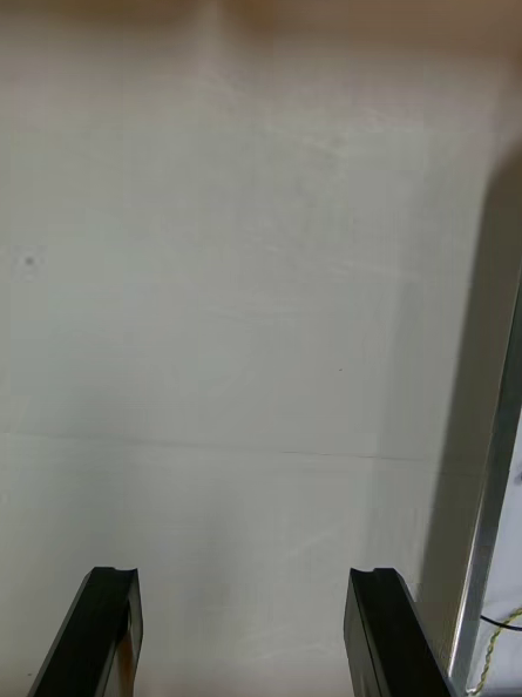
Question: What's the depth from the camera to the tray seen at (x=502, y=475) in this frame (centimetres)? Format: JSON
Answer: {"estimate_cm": 25.3}

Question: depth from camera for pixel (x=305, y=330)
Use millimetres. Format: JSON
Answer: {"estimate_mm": 229}

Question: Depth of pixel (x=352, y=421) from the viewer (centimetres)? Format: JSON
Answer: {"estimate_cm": 24.0}

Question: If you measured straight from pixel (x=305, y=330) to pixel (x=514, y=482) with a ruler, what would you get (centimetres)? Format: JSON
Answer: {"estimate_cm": 14.5}

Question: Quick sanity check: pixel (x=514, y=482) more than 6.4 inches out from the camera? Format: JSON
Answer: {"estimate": true}

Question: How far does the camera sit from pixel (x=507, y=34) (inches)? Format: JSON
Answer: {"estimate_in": 8.5}

